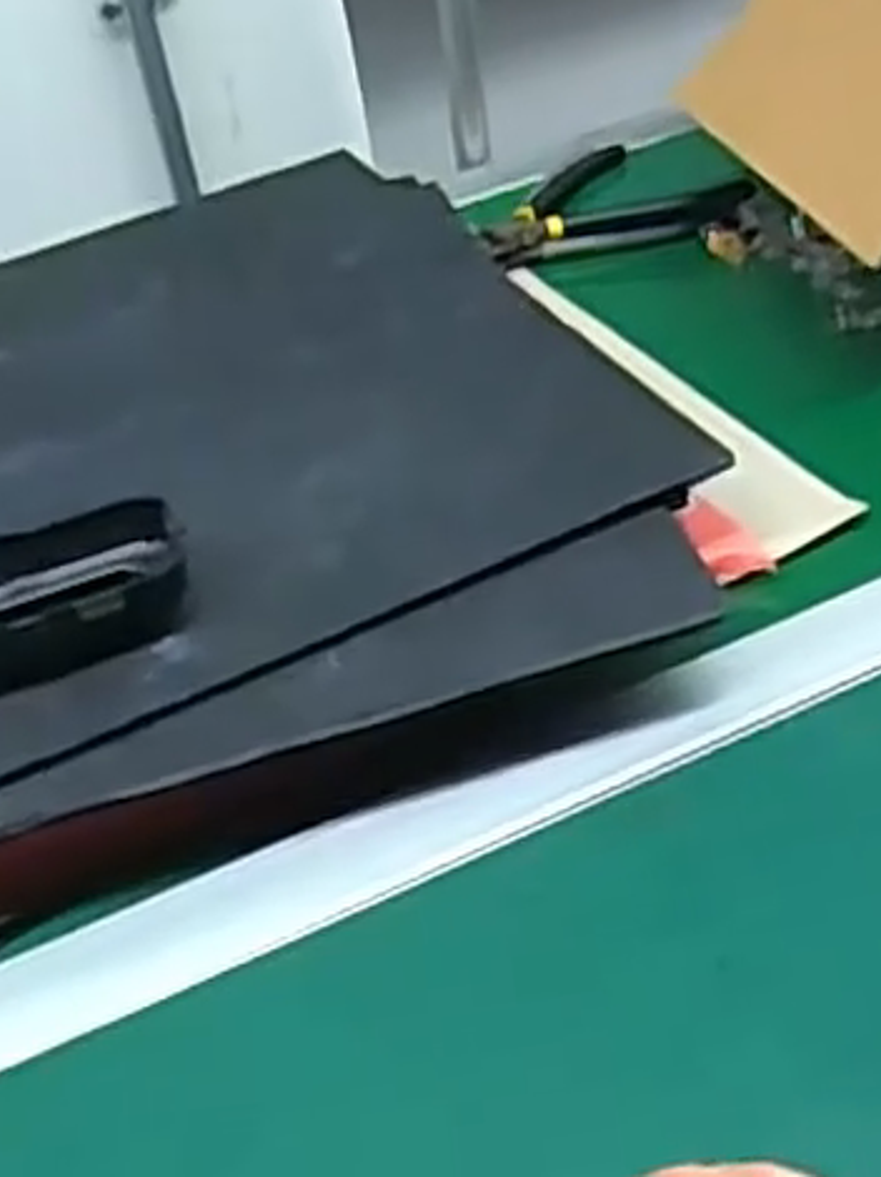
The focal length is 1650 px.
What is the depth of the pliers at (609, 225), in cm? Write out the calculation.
Edge pixels: (477, 230), (755, 184)
Real span parallel to the image plane ≈ 14.9 cm
Span in the image = √((755 - 477)² + (230 - 184)²) = 282 px
Depth = focal length × real span / span in the image = 1650 × 14.9 / 282 = 87.2 cm
